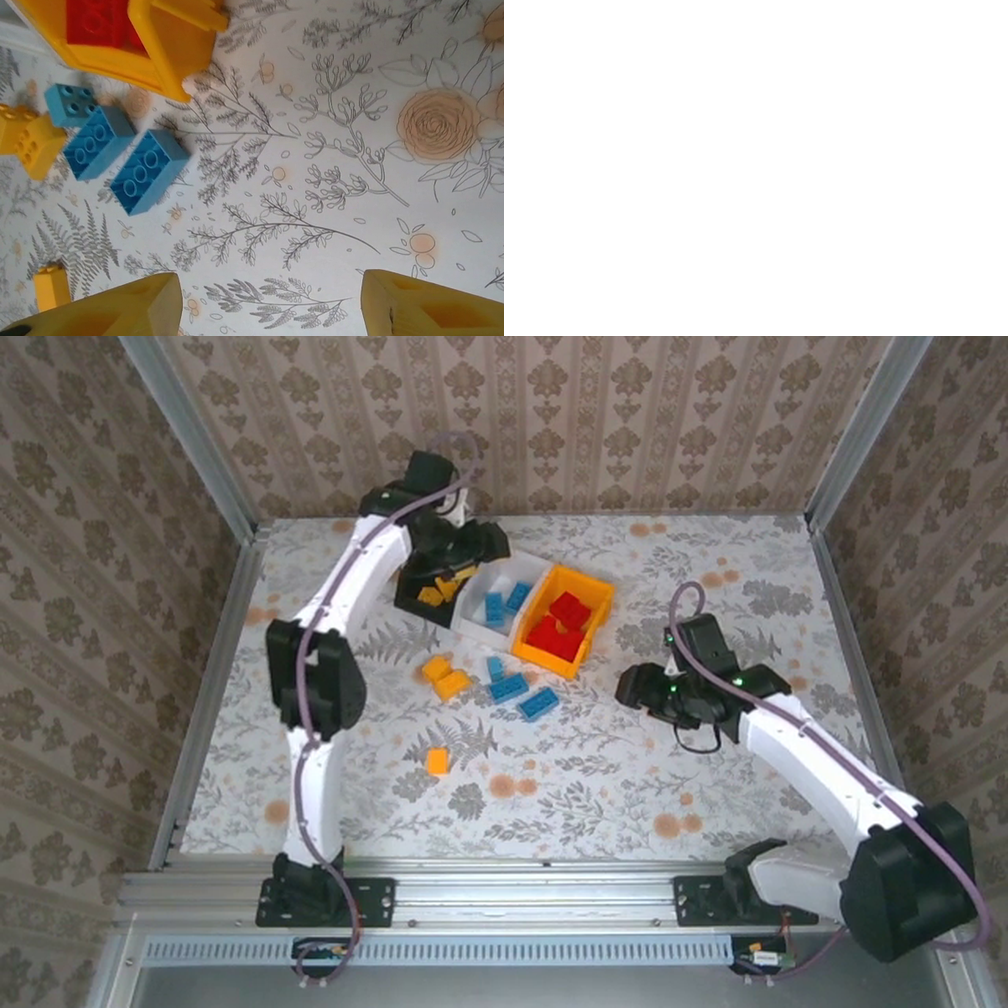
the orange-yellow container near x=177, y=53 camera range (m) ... 0.199
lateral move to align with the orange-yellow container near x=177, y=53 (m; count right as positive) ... -0.055
